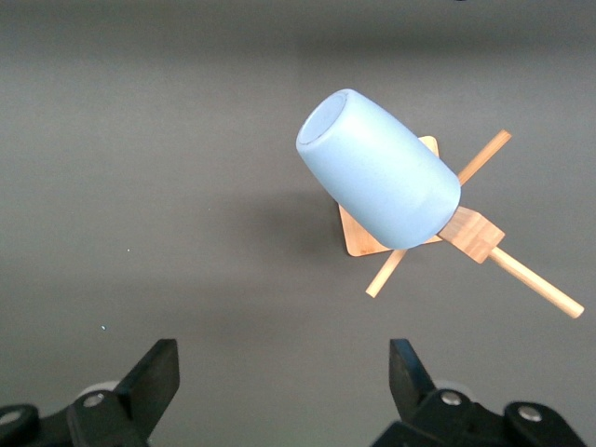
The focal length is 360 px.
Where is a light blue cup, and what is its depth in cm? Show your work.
Pixel: (369, 162)
Edges: (315, 109), (439, 229)
Size in the image = sqrt((439 - 315)^2 + (229 - 109)^2) = 173 px
Actual size: about 12.1 cm
Depth = focal length * actual size / size in the image = 360 * 12.1 / 173 = 25.2 cm
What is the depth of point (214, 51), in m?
0.549
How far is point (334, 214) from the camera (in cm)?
56.6
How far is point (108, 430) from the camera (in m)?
0.088
